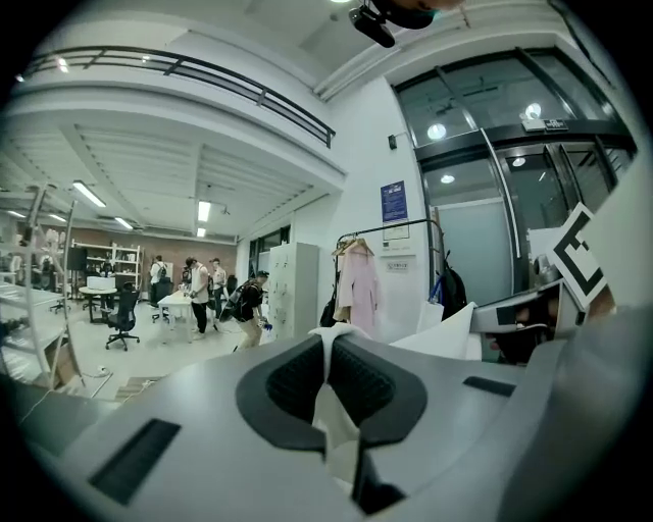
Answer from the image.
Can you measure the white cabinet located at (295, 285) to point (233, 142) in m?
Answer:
Close to 1.91 m.
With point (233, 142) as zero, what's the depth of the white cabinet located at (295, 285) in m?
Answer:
Around 0.99 m, I think.
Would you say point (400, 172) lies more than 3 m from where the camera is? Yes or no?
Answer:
no
